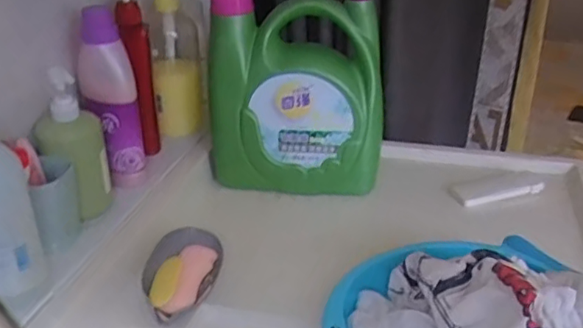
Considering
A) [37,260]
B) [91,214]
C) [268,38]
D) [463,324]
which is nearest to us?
[463,324]

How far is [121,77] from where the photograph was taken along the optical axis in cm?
73.5

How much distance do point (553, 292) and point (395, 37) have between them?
0.816 metres

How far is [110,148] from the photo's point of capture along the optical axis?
77.4 centimetres

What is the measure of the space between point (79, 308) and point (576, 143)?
2340 millimetres

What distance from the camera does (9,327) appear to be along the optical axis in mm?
212

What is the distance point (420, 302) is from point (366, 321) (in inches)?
2.03

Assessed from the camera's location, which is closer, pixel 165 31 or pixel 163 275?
pixel 163 275

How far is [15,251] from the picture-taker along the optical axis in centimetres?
55.8

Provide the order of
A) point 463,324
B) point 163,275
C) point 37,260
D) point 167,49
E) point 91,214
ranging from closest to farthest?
point 463,324 < point 37,260 < point 163,275 < point 91,214 < point 167,49

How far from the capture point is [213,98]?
0.859 meters

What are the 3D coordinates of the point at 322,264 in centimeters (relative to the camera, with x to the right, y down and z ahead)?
(4.9, 15.7, 91.0)

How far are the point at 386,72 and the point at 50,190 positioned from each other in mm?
851

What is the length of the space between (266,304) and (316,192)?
19.2 centimetres

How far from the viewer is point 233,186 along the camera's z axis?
908mm

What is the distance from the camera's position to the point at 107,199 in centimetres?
74.8

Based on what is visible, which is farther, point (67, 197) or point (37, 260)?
point (67, 197)

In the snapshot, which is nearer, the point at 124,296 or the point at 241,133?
the point at 124,296

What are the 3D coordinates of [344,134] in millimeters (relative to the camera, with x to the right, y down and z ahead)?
(76, -42, 837)

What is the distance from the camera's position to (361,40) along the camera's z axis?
814 mm

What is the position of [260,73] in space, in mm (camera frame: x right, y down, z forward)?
(-43, -126, 811)

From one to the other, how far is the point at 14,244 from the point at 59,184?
4.59 inches

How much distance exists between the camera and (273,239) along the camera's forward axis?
35.57 inches
